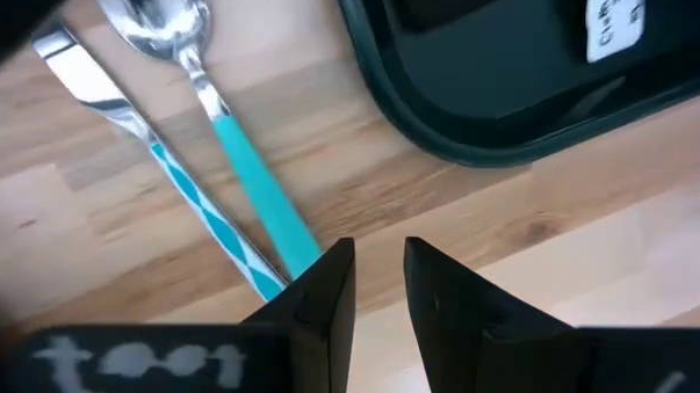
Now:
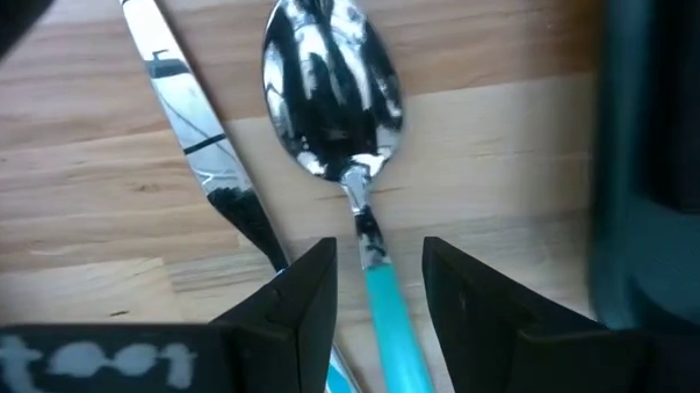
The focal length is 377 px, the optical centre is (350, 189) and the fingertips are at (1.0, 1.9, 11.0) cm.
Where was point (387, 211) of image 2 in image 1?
[219, 81]
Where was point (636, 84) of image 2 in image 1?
out of view
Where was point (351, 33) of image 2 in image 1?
out of view
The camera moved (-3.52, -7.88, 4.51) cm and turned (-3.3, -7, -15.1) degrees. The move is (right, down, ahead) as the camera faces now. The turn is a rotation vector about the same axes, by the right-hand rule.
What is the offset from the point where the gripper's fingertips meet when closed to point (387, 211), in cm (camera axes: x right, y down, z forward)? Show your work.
Match in image 1: (219, 81)
Lens distortion: small
With the camera's turn undone = (219, 81) rotated by (3.3, 7, 15.1) degrees = (301, 36)
Disparity in y = 36 - 211 = -175 px
Pixels from centre = 36 - 189 = -153 px
Depth = (focal length * move down - pixels from centre * move ahead) / disparity = (377 * (-7.88) - (-153) * 4.51) / (-175) = (-2970.76 - (-690.03)) / (-175) = -2280.73 / (-175) = 13.0 cm
Right of the camera = (x - centre x) * depth / focal length = (387 - 350) * 13.0 / 377 = 1.3 cm
Down from the camera = (y - centre y) * depth / focal length = (211 - 189) * 13.0 / 377 = 0.8 cm
Offset = (right, down, depth) - fingertips = (1.3, 0.8, 13.0) - (1.0, 1.9, 11.0) = (0.3, -1.1, 2.0) cm
Would the fingertips close on that exact spot? no
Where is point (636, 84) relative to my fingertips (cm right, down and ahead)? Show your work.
Match in image 1: out of view, so can't triangulate
Depth by eye: about 10.9 cm
Right of the camera = (x - centre x) * depth / focal length = (636 - 350) * 10.9 / 377 = 8.3 cm
Down from the camera = (y - centre y) * depth / focal length = (84 - 189) * 10.9 / 377 = -3.0 cm
Offset = (right, down, depth) - fingertips = (8.3, -3.0, 10.9) - (1.0, 1.9, 11.0) = (7.3, -4.9, -0.1) cm
Would the fingertips close on that exact spot? no
